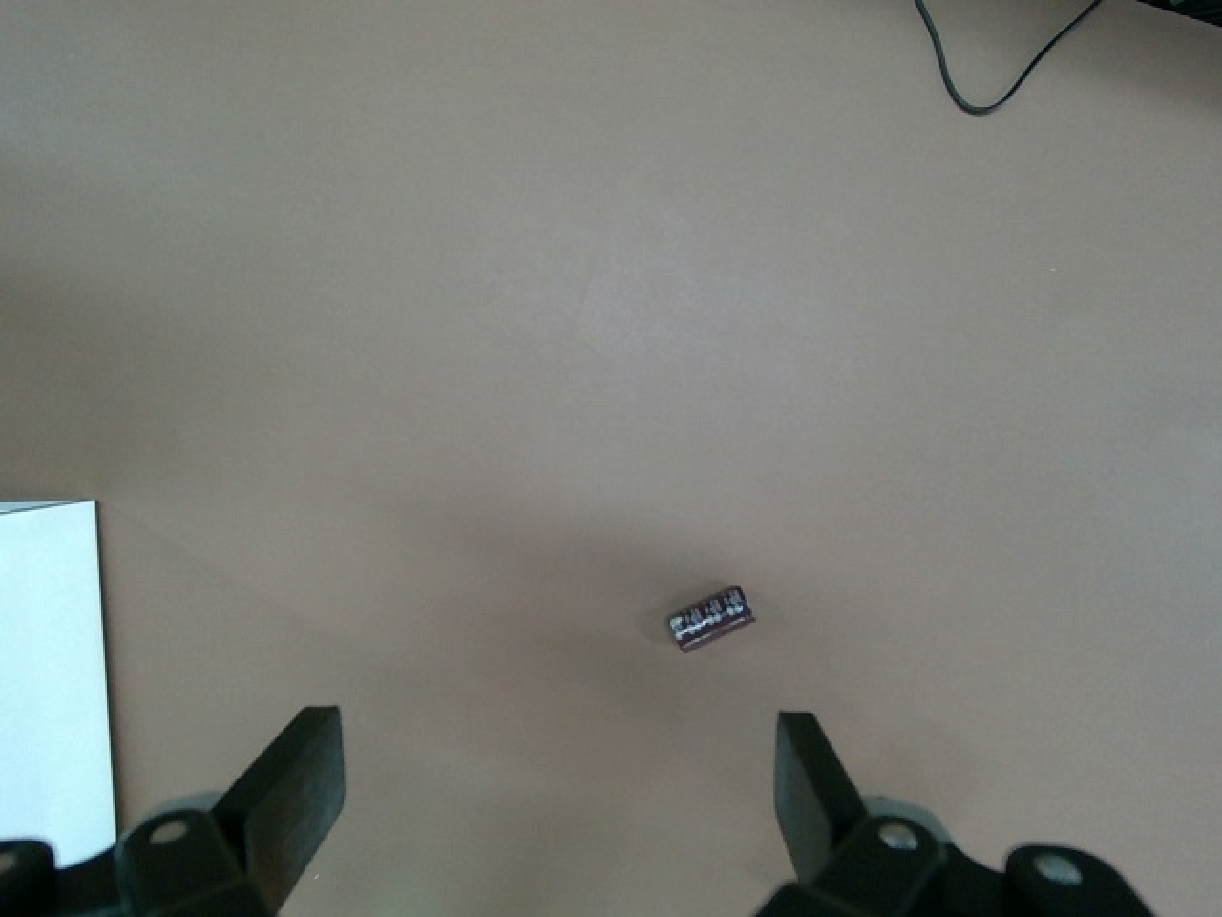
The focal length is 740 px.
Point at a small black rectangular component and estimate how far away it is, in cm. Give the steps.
Location: (722, 612)
Endpoints: (672, 635), (745, 603)
Span in pixels = √((745 - 672)² + (635 - 603)²) = 80 px
Actual span ≈ 6.0 cm
Depth = focal length × actual span / span in pixels = 740 × 6.0 / 80 = 55.5 cm
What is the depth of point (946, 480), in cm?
56.3
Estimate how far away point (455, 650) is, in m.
0.592
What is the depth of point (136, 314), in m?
0.581
